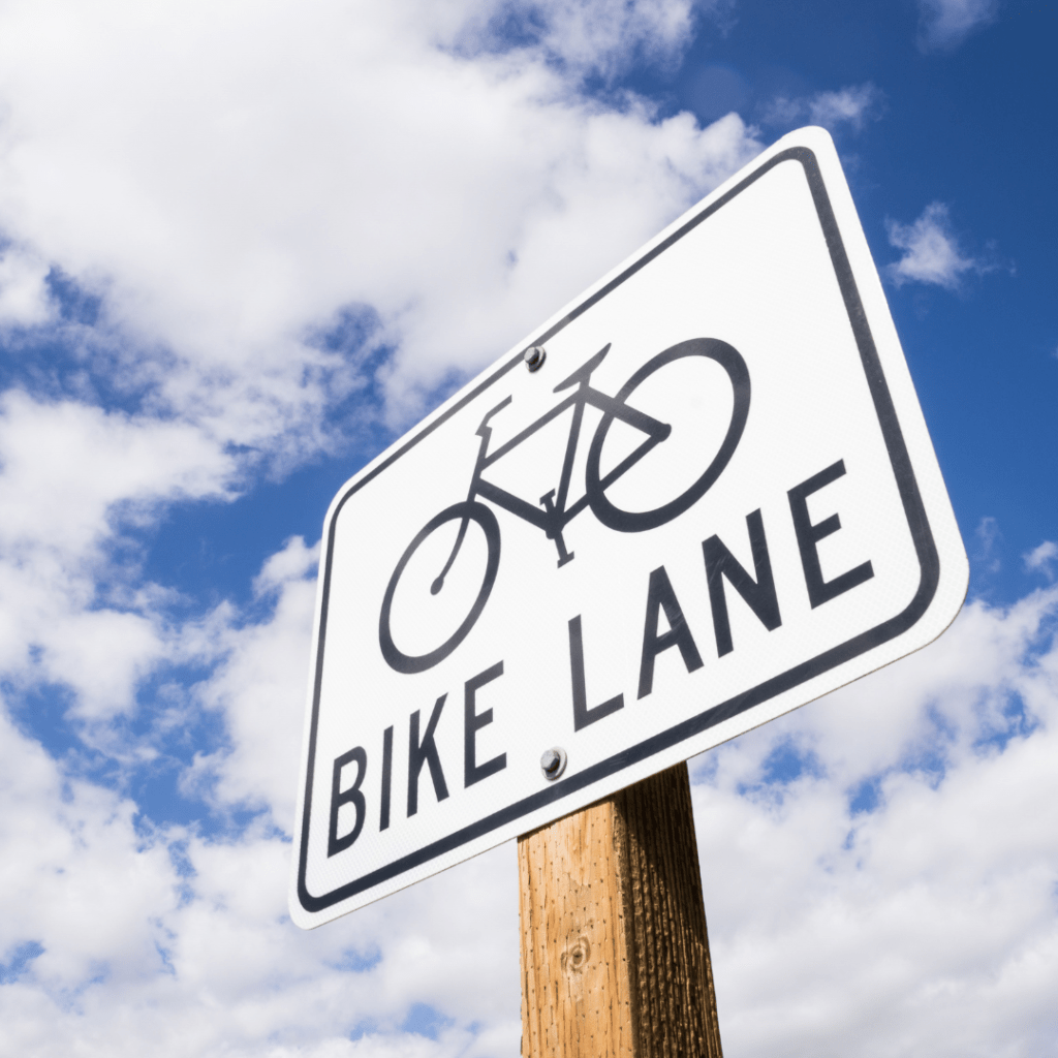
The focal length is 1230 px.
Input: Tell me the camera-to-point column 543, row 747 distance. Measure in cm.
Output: About 86 cm.
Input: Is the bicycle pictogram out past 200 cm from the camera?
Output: no
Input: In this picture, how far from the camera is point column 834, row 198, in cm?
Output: About 90 cm.
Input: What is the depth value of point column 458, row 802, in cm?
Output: Roughly 90 cm from the viewpoint.
